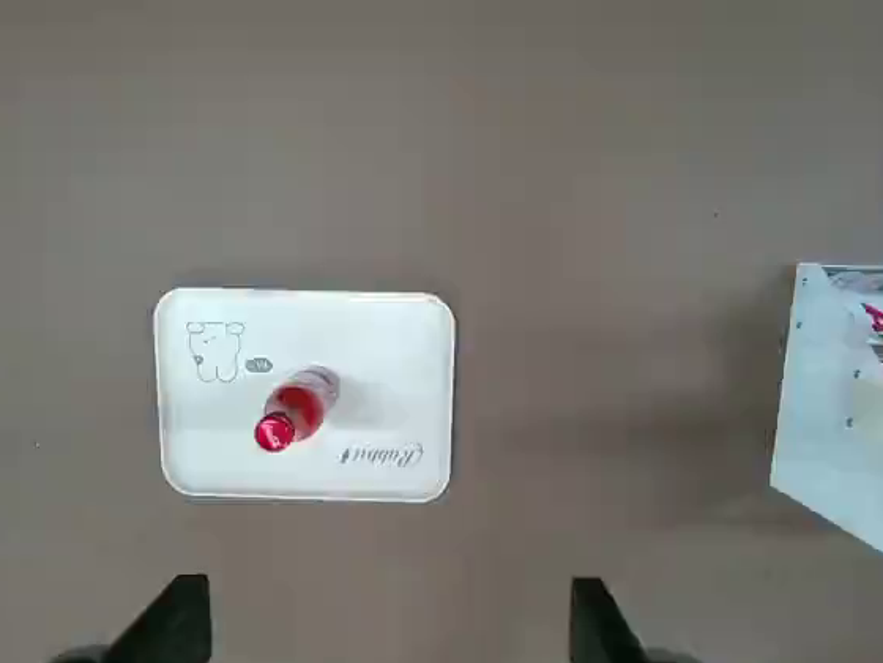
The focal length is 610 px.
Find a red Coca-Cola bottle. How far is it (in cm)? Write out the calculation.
Location: (300, 403)
Opposite edges: (276, 389), (316, 429)
Span in the image = √((316 - 276)² + (429 - 389)²) = 57 px
Actual span ≈ 4.8 cm
Depth = focal length × actual span / span in the image = 610 × 4.8 / 57 = 51.4 cm
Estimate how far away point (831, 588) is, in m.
0.677
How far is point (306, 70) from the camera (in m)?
0.586
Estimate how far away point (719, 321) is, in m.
0.626
